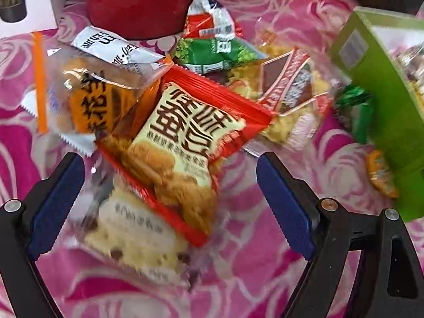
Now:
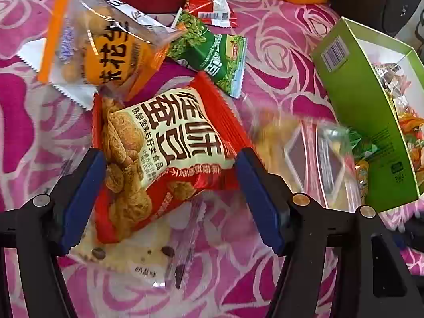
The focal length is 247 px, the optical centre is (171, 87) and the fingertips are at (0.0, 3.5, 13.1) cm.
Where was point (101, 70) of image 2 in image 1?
[87, 121]
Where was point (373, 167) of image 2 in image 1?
[402, 174]
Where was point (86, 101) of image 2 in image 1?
[86, 146]
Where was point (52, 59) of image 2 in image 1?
[46, 112]
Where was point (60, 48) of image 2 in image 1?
[49, 102]
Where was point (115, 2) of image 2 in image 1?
[104, 40]
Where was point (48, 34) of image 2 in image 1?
[37, 89]
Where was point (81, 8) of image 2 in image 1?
[57, 64]
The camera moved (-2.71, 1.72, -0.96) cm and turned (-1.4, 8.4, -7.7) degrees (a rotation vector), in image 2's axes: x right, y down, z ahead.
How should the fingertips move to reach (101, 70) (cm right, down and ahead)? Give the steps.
Same point in image 1: (87, 121)
Lens distortion: small
With the camera's turn undone = (87, 121) rotated by (1.4, -8.4, 7.7) degrees = (41, 102)
Disparity in x = 41 − 101 = -60 px
Pixels from centre = 41 − 171 = -130 px
Depth = (focal length × move right − pixels from centre × move ahead) / disparity = (247 × (-2.71) − (-130) × (-0.96)) / (-60) = (-669.37 − 124.8) / (-60) = -794.17 / (-60) = 13.2 cm
Right of the camera = (x − centre x) × depth / focal length = (101 − 171) × 13.2 / 247 = -3.7 cm
Down from the camera = (y − centre y) × depth / focal length = (70 − 87) × 13.2 / 247 = -0.9 cm
From the fingertips = (right, down, depth) − fingertips = (-3.7, -0.9, 13.2) − (0.0, 3.5, 13.1) = (-3.7, -4.4, 0.1) cm
If I closed now, would that point be between the fingertips? no
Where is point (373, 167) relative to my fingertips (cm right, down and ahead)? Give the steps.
Same point in image 1: (402, 174)
Lens distortion: too large to triangulate
Estimated depth ≈ 17.0 cm
Right of the camera ≈ 19.8 cm
Down from the camera ≈ 7.9 cm
From the fingertips = (right, down, depth) − fingertips = (19.8, 7.9, 17.0) − (0.0, 3.5, 13.1) = (19.8, 4.4, 3.9) cm
If I closed now, would that point be between the fingertips? no
